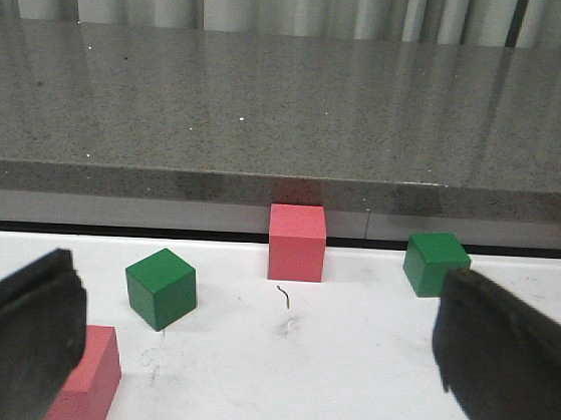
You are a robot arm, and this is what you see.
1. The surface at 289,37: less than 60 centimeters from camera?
No
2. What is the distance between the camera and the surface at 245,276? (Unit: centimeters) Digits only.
54.5
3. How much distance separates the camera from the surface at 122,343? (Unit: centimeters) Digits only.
46.0
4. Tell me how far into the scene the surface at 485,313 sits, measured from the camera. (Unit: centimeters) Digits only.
8.5
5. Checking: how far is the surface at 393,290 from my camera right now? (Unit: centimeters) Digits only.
54.0
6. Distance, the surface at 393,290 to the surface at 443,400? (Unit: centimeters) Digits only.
13.3
